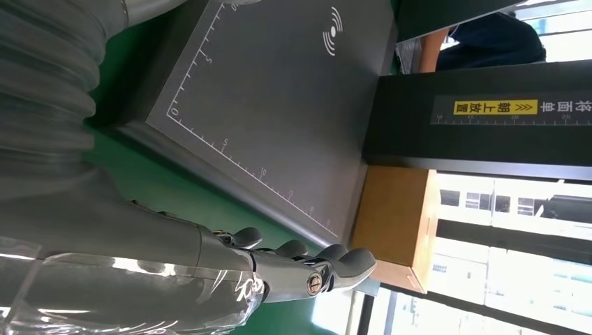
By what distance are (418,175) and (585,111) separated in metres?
0.21

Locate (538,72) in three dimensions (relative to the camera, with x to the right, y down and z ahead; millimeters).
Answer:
(316, -129, 385)

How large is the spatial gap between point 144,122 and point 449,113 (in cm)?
39.9

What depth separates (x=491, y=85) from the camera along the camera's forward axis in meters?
0.41

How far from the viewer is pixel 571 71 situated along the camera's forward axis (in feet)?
1.21

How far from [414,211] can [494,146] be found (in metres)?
0.14

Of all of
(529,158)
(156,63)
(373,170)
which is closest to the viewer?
(156,63)

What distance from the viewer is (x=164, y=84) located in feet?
0.59

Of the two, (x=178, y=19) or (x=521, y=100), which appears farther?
(x=521, y=100)

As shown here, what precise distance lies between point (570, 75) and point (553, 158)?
112 millimetres

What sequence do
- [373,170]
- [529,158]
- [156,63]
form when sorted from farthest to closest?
[373,170]
[529,158]
[156,63]

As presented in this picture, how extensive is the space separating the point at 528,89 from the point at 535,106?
0.03m

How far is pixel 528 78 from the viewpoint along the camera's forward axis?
0.39m

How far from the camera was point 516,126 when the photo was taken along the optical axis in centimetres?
37.5

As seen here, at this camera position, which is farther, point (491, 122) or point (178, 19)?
point (491, 122)

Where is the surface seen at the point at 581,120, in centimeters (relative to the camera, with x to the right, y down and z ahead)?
(33.0, -5.9, 34.4)

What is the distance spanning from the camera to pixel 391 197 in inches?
18.69

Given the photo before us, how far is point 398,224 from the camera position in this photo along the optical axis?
1.520 ft

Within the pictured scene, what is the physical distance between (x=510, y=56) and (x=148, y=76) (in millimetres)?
1144

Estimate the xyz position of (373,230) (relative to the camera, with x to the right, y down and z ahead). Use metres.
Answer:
(0.122, 0.093, 0.470)

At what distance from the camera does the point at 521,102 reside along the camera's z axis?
38.2 cm

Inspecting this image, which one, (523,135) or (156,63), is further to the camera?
(523,135)

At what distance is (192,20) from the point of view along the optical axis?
0.20 metres
